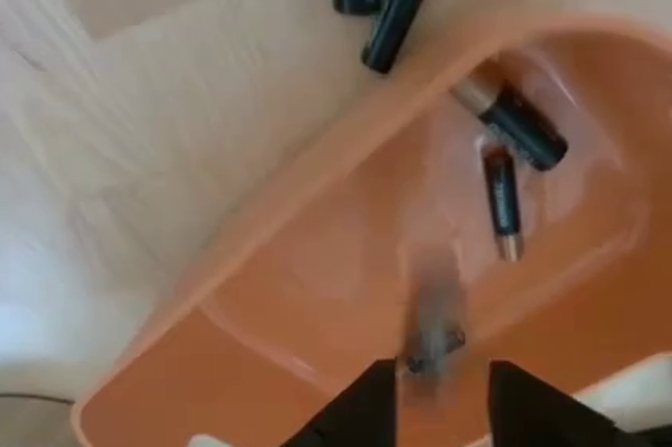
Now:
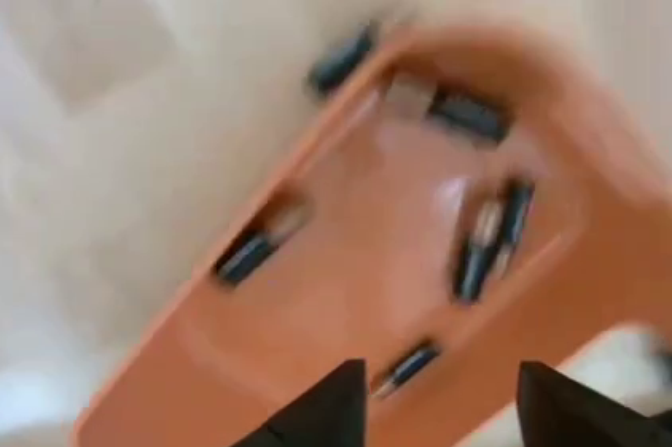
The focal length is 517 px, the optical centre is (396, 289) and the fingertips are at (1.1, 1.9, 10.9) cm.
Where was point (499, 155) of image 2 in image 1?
[551, 174]
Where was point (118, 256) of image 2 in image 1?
[131, 206]
